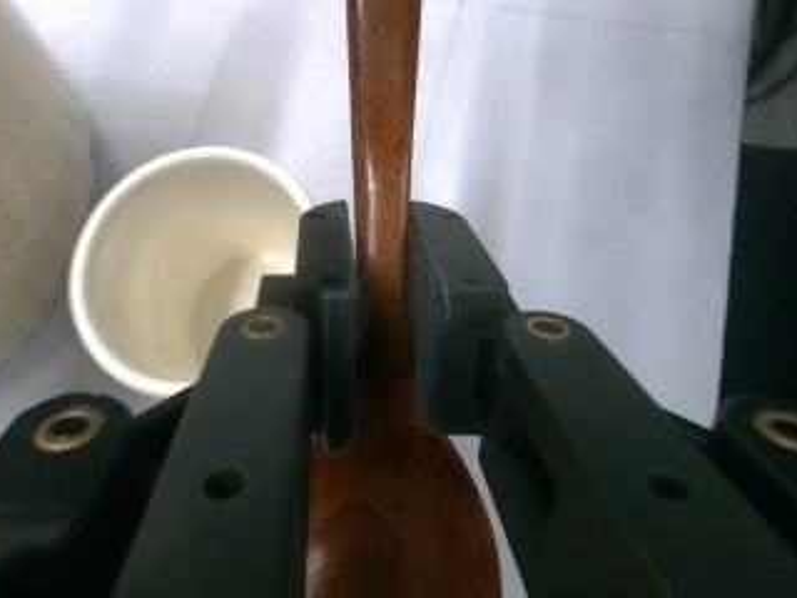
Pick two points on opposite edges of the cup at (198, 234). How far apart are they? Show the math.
True size ≈ 6.2 cm
Edges: (89, 355), (265, 161)
Size in the image = √((265 - 89)² + (355 - 161)²) = 262 px
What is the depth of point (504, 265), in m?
0.19
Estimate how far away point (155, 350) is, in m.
0.15
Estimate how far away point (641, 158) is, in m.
0.20
